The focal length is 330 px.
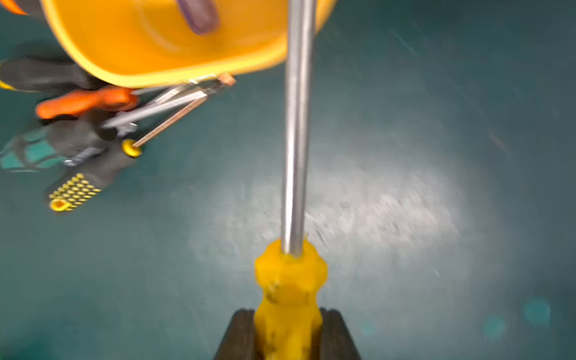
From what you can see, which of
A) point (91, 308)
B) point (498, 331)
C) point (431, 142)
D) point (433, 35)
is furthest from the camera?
point (91, 308)

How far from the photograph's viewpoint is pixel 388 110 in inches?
8.57

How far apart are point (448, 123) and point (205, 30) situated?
16.6 cm

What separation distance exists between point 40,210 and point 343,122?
0.302 meters

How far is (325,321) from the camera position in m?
0.074

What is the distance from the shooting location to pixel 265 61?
155mm

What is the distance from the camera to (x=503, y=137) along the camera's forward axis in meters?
0.209

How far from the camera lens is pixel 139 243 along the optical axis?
0.982 ft

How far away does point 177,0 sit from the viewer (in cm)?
20.0

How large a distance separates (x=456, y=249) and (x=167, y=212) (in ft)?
0.732

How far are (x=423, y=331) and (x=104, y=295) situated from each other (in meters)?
0.290

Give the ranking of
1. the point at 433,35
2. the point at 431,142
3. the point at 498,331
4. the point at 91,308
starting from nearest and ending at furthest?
1. the point at 433,35
2. the point at 431,142
3. the point at 498,331
4. the point at 91,308

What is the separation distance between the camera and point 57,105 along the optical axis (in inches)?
9.55

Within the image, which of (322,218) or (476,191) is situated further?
(322,218)

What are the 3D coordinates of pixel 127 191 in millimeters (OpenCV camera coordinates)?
(-141, 9, 285)

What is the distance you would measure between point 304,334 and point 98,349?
37.4 cm

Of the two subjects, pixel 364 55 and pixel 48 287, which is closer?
pixel 364 55

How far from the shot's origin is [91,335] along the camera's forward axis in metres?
0.352

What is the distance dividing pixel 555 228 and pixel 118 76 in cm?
27.5

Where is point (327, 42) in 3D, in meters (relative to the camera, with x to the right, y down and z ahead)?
(0.026, -0.085, 0.212)

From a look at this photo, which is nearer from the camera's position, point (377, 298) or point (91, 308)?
point (377, 298)

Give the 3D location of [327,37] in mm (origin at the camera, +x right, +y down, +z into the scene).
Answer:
(26, -88, 211)

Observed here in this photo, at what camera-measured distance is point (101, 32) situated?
0.188 meters
